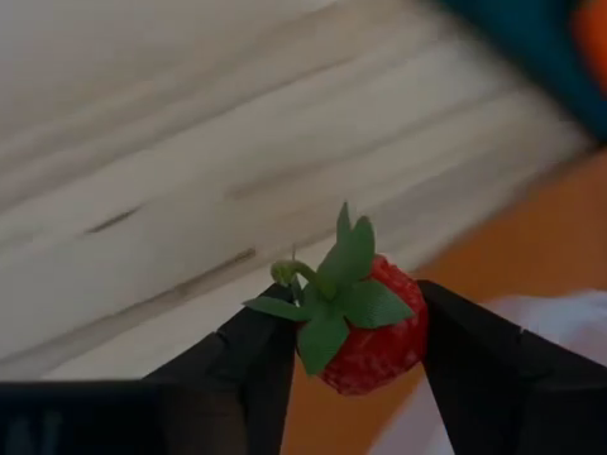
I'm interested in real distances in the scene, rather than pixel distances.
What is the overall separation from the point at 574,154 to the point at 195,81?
0.653 feet

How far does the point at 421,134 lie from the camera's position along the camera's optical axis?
20.2 cm

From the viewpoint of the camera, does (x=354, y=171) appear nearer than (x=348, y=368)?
No

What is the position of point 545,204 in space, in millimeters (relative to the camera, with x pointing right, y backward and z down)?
(128, -211, -12)

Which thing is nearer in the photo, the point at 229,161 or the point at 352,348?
the point at 352,348

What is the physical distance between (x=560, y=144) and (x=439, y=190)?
0.074 metres

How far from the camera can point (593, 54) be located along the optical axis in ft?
0.616

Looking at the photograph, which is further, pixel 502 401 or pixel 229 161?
pixel 229 161

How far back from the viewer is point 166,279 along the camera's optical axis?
19.2 cm

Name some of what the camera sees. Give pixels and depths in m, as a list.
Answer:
- small red strawberry (372, 340): 0.085 m

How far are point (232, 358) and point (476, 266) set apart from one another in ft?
0.580

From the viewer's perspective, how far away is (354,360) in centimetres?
8.5

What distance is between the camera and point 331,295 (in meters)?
0.088

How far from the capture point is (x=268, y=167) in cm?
19.3

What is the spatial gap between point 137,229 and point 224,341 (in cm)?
13.3

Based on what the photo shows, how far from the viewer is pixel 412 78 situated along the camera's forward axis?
0.199 metres

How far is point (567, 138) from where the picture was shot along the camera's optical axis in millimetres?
213

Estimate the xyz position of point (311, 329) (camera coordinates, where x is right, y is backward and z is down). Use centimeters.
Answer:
(0.2, -8.7, 2.2)
